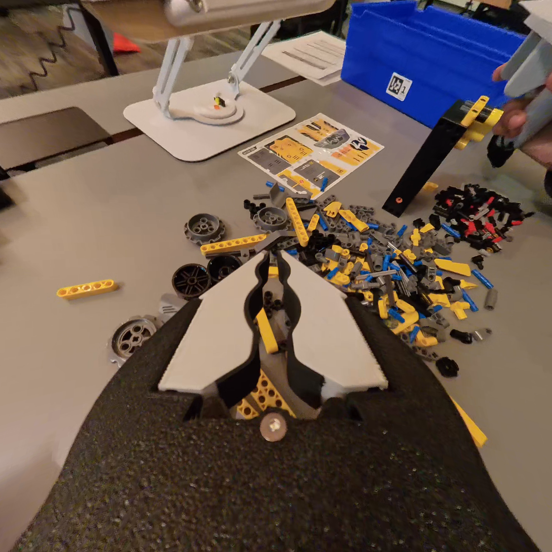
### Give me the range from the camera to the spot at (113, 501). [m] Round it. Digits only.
0.04

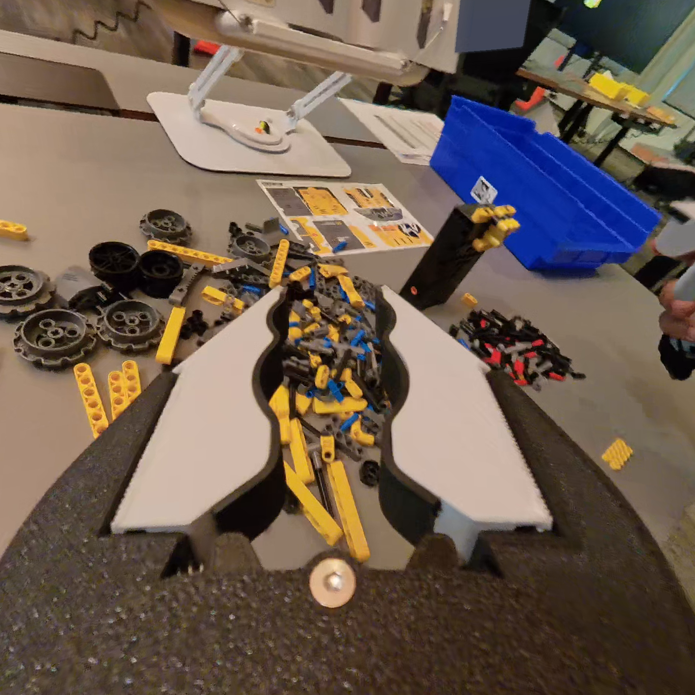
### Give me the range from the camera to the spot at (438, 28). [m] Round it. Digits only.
0.43

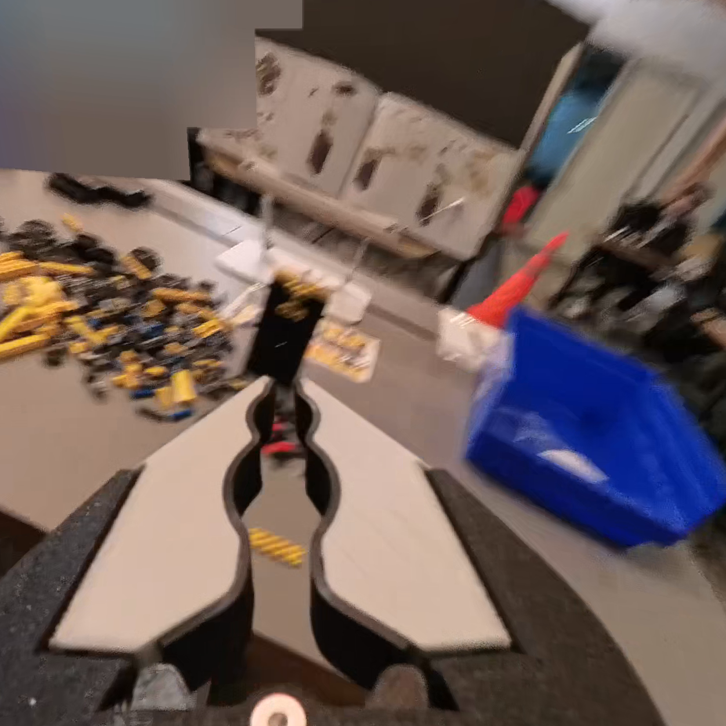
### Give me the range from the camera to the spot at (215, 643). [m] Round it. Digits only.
0.06

